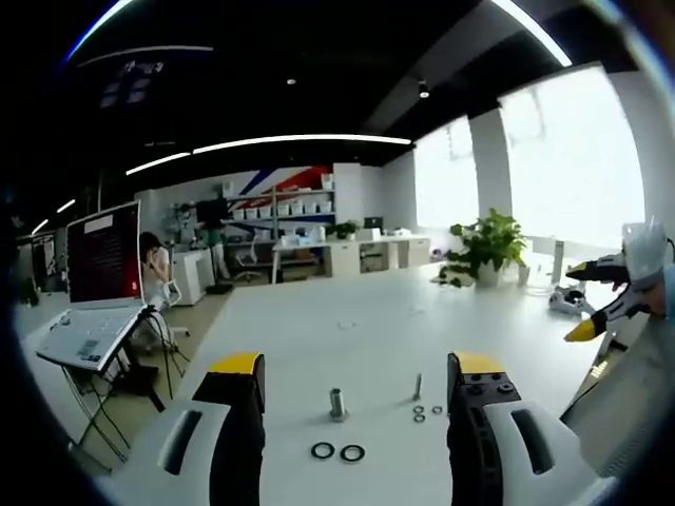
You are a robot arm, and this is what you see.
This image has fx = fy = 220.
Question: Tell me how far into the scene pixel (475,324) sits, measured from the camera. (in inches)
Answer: 23.2

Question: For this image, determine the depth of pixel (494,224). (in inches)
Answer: 35.3

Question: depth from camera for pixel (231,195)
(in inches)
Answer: 190.6

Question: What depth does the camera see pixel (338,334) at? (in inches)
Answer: 24.4

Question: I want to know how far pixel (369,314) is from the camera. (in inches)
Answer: 29.3

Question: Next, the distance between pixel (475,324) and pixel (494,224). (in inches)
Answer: 22.1

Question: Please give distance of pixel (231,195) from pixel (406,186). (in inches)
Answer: 165.7

